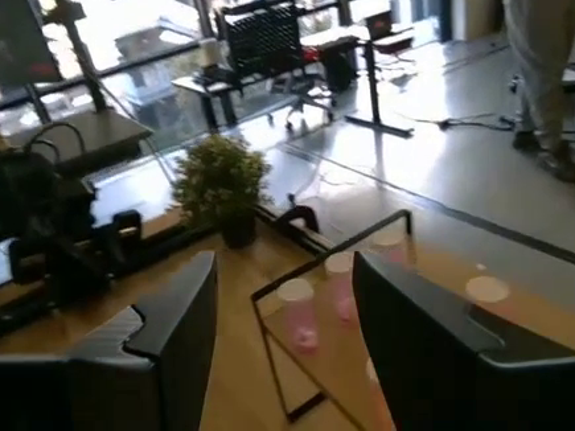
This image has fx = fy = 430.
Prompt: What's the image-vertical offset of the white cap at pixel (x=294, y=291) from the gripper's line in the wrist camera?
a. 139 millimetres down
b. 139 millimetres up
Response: a. 139 millimetres down

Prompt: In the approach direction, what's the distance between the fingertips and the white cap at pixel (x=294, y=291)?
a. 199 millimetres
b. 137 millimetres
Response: a. 199 millimetres

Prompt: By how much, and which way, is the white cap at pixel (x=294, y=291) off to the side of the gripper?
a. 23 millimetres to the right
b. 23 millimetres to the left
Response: a. 23 millimetres to the right

